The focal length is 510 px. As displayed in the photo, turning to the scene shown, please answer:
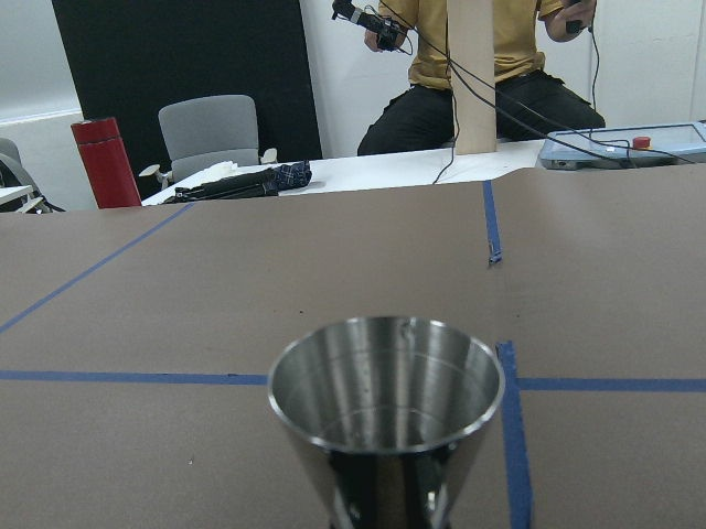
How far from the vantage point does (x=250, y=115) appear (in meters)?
2.339

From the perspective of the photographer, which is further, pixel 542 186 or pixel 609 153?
pixel 609 153

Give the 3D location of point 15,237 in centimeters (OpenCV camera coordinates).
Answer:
(-45.6, -4.1, 69.1)

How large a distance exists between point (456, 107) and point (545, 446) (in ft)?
3.456

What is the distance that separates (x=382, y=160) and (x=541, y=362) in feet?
3.400

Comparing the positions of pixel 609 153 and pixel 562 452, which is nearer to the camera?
pixel 562 452

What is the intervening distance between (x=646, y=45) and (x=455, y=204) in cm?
214.8

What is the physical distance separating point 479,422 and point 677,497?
4.62 inches

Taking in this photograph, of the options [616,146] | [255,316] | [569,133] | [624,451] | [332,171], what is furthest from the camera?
[332,171]

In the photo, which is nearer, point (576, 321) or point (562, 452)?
point (562, 452)

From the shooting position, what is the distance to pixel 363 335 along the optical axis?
0.608 feet

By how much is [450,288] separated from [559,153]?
72.9 centimetres

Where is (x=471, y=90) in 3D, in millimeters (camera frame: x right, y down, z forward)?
(258, -387, 1124)

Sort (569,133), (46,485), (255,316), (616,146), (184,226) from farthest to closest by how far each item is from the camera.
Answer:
(569,133) → (616,146) → (184,226) → (255,316) → (46,485)

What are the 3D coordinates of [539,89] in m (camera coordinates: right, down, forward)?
(0.510, -0.487, 1.402)

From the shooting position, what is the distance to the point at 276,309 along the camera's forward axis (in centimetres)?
39.6

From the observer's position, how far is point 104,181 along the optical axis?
0.777 metres

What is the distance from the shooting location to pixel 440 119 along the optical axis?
58.36 inches

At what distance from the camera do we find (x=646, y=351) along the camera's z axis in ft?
0.945

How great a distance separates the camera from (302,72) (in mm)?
2324

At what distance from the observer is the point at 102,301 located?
457 mm

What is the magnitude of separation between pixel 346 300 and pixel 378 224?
0.555 feet

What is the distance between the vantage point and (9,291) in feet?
1.674
